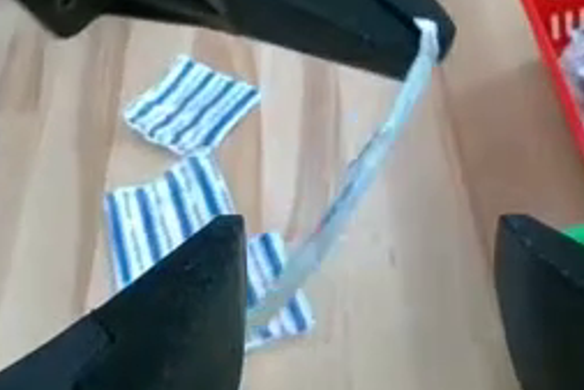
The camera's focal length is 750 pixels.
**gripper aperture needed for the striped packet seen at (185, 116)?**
5.6 cm

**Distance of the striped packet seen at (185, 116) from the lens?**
42.0 cm

